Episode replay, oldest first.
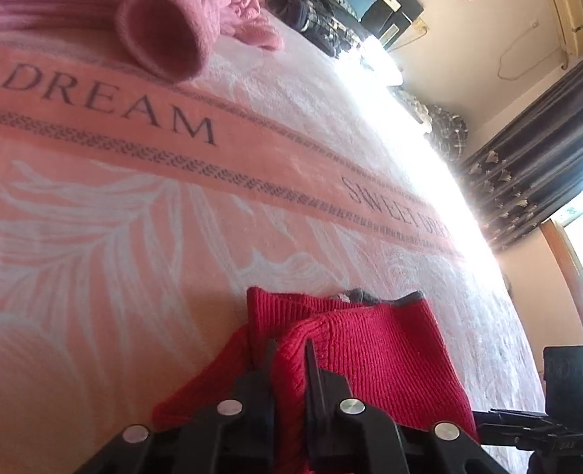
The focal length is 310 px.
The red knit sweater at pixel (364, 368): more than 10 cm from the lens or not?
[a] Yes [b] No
a
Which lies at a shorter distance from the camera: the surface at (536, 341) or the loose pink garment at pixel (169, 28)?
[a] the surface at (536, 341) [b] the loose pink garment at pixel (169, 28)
b
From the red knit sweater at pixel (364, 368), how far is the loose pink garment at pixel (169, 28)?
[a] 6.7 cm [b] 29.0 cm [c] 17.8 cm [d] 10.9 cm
b
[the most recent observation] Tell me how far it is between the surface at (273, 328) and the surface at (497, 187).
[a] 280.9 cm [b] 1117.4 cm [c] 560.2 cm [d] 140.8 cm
a
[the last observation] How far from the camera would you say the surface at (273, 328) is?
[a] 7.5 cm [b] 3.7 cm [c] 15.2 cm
c
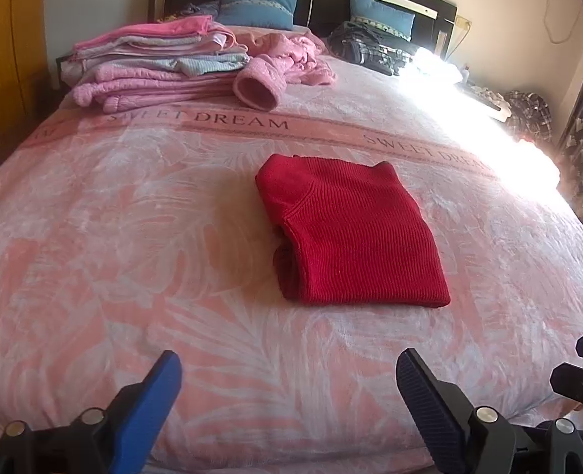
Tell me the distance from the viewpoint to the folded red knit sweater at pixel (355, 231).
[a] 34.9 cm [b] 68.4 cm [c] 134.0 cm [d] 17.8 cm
a
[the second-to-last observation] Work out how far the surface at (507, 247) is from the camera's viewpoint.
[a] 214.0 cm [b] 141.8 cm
a
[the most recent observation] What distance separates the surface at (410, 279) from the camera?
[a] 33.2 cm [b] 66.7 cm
a
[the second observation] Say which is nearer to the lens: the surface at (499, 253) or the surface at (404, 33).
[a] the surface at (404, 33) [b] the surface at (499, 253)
b
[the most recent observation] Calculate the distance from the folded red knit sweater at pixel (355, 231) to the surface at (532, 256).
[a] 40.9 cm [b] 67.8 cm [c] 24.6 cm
a
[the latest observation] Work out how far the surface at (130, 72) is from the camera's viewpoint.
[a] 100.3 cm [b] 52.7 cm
b
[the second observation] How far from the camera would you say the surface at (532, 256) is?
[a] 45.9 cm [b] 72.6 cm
a
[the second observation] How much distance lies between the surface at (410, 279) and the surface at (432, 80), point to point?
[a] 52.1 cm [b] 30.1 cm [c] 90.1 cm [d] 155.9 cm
d
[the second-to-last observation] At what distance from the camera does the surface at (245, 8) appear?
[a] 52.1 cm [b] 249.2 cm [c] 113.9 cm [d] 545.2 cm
a
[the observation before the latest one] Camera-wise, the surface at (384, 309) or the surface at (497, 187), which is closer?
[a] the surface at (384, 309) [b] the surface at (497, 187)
a
